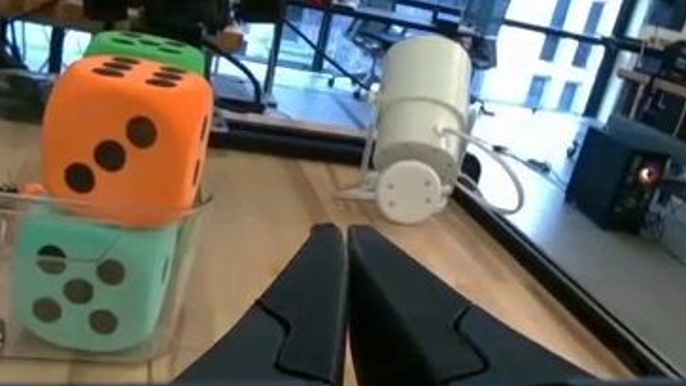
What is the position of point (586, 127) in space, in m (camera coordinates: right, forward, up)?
(1.494, 3.900, 0.406)

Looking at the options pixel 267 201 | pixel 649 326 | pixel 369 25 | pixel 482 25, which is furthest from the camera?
pixel 482 25

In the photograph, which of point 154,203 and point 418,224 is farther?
point 418,224

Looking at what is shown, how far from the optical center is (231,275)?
48.1 centimetres

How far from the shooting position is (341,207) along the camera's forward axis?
66.9 cm

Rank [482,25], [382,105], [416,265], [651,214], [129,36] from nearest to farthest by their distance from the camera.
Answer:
[416,265]
[129,36]
[382,105]
[651,214]
[482,25]

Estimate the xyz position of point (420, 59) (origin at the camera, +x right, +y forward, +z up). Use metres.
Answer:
(0.086, 0.695, 0.150)

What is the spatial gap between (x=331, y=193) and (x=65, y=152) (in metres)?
0.419

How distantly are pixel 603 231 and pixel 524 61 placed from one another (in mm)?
1744

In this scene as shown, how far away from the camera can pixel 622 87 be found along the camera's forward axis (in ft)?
13.397

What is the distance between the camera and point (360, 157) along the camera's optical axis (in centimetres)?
81.7

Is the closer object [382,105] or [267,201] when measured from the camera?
[267,201]

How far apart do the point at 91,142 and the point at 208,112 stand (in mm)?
68

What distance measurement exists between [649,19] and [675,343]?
8.530 feet

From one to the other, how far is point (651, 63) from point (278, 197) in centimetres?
384.1

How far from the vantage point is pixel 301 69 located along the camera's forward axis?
4434mm

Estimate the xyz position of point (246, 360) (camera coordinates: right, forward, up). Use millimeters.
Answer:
(-10, 63, -17)

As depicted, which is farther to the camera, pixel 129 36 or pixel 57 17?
pixel 57 17

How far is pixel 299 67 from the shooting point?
4.430m

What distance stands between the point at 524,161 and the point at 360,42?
1.457m

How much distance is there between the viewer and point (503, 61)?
4.919 metres

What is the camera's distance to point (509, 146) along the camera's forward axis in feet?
15.138

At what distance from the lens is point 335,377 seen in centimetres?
6.2
